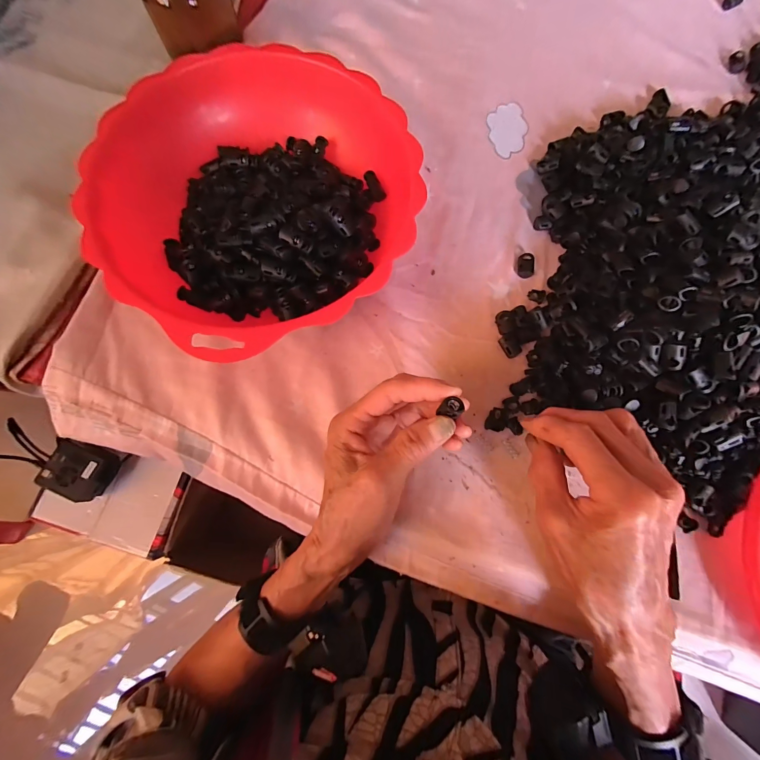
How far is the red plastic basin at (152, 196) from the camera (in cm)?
28.2
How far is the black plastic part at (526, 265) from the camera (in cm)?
31.5
